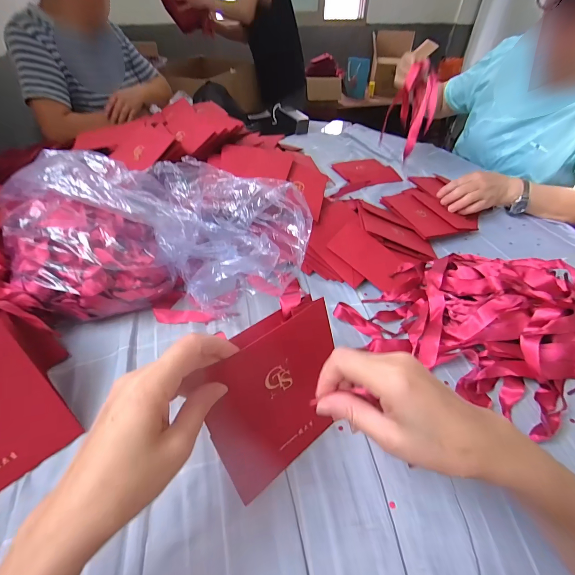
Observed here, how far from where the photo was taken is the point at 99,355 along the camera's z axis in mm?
380

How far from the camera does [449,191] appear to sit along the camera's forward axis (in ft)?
1.979

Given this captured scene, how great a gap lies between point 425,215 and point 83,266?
1.884 ft

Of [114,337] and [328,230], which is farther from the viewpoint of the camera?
[328,230]

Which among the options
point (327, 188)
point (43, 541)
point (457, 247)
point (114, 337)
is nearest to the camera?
point (43, 541)

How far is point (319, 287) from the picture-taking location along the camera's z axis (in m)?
0.478

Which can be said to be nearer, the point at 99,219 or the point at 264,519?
the point at 264,519

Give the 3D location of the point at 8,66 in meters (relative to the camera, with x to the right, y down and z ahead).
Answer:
(-0.842, -0.668, 0.904)

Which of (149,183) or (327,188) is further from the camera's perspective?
(327,188)

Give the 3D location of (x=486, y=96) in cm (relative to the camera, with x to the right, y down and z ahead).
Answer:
(49.1, -47.0, 73.8)

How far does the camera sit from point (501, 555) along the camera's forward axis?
0.800 ft

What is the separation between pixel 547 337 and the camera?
368mm

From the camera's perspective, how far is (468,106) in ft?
2.614

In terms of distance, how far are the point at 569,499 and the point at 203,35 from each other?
7.165 ft

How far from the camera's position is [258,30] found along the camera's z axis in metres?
1.476

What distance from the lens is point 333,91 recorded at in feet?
7.609

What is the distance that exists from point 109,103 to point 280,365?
1111 mm

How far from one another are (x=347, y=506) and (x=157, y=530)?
16.4cm

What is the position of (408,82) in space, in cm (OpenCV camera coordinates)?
(27.2, -46.3, 67.6)

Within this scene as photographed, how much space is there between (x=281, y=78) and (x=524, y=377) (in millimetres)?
1815

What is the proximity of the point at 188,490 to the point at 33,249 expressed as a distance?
346 millimetres

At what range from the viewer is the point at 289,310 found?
27.7cm

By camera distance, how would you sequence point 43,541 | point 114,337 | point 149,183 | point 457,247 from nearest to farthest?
point 43,541
point 114,337
point 149,183
point 457,247
